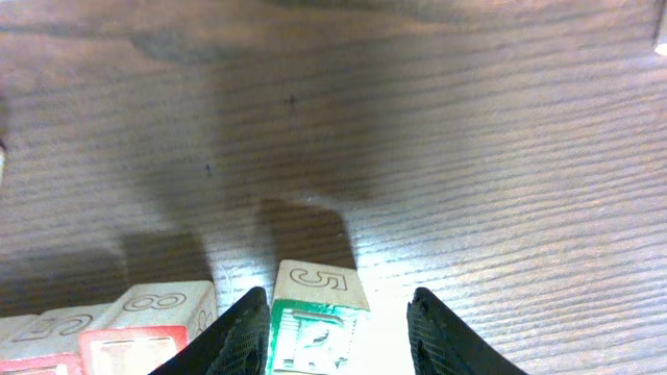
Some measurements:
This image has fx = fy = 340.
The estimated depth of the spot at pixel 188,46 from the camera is 0.112 m.
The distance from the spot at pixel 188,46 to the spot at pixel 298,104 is 0.041 m.
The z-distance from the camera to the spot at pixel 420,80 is 0.121 m.
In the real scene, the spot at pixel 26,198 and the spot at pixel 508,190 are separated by 0.175 m, point to point.
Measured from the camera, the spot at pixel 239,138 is 0.119 m away.
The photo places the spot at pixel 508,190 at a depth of 0.131 m.
